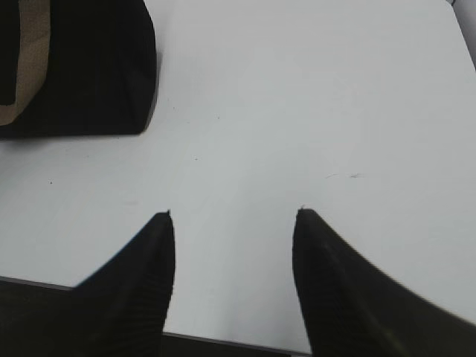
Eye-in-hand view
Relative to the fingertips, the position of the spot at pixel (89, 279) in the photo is lower.
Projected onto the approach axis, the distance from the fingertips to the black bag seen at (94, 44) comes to 26 cm.
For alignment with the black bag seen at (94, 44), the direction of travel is left.
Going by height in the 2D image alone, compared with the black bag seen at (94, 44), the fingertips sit lower.
